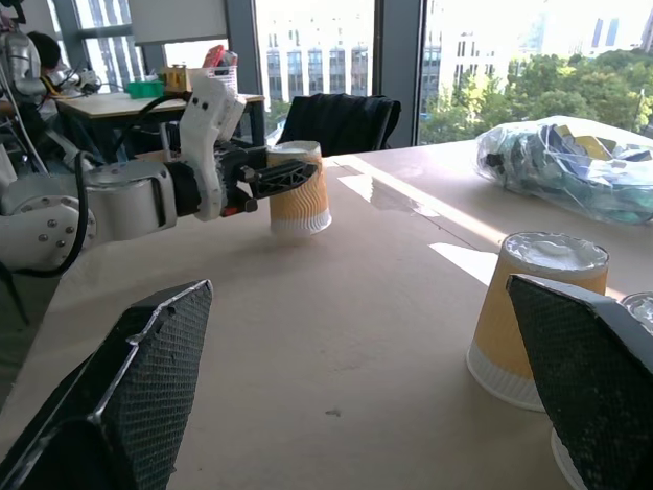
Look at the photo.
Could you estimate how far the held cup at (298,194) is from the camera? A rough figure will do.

17 in

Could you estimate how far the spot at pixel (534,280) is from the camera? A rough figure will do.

4 in

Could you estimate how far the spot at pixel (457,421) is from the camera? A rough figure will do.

9 in

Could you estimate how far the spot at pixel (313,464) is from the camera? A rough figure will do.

8 in

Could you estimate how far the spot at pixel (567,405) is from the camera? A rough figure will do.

3 in

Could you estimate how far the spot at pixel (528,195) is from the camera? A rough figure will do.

22 in

